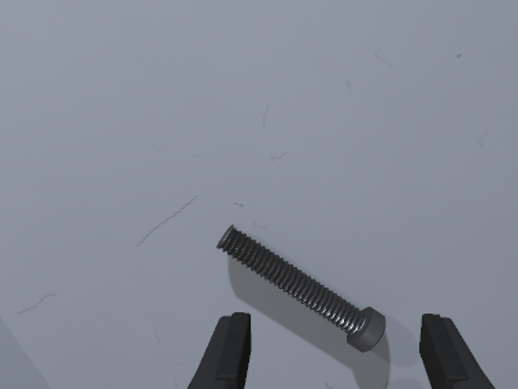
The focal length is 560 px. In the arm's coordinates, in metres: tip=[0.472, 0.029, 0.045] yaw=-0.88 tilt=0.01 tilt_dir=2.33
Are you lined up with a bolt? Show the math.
Bolt: at (306, 291)
Going straight down, the gripper lands at: (331, 265)
Error right in the picture: about -0.011 m
Error up in the picture: about -0.005 m
Picture right, in the arm's axes = (cos(yaw), sin(yaw)) = (cos(-0.88), sin(-0.88)) = (0.637, -0.771)
Picture up, in the arm's axes = (-sin(yaw), cos(yaw)) = (0.771, 0.637)
Move = error right * picture right + error up * picture up = -0.011 * (0.637, -0.771) + (-0.005) * (0.771, 0.637) = (-0.011, 0.005) m
Goal = tip + move = (0.472, 0.029) + (-0.011, 0.005) = (0.461, 0.034) m
Distance to move = sqrt((-0.011)^2 + 0.005^2) = 0.012 m
Lined up (within 0.02 m)? 0.012 < 0.02, so yes
